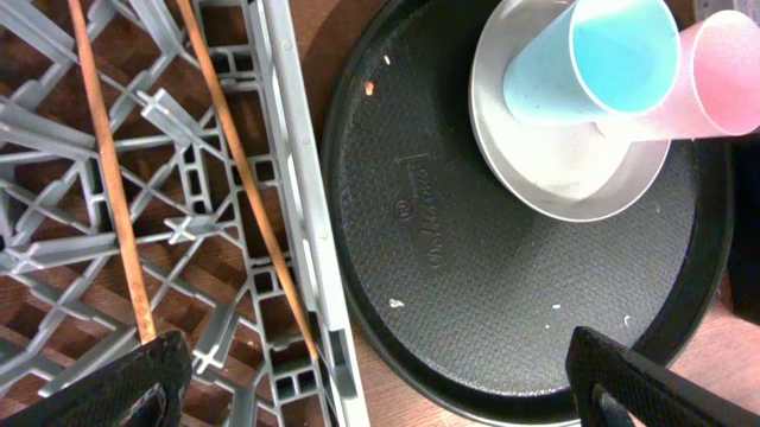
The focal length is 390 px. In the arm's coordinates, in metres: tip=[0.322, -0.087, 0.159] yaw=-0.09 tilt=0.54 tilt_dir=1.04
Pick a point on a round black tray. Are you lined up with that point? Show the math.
Round black tray: pixel (479, 278)
Going straight down, the gripper lands at: (337, 298)
Gap right in the image ≈ 0.121 m
Gap up in the image ≈ -0.008 m, after correcting for the viewing angle (in raw pixels, the point is above the landing spot)
Image right, in the arm's axes = (cos(yaw), sin(yaw)) = (cos(-0.09), sin(-0.09)) = (0.996, -0.090)
Image up, in the arm's axes = (-sin(yaw), cos(yaw)) = (0.090, 0.996)
Move = gap right × image right + gap up × image up = 0.121 × (0.996, -0.090) + (-0.008) × (0.090, 0.996) = (0.120, -0.019) m
Target = tip + move = (0.322, -0.087) + (0.120, -0.019) = (0.442, -0.106) m
Distance to move = √(0.120² + (-0.019)²) = 0.121 m
Lined up (within 0.02 m)? 0.121 ≥ 0.02, so no
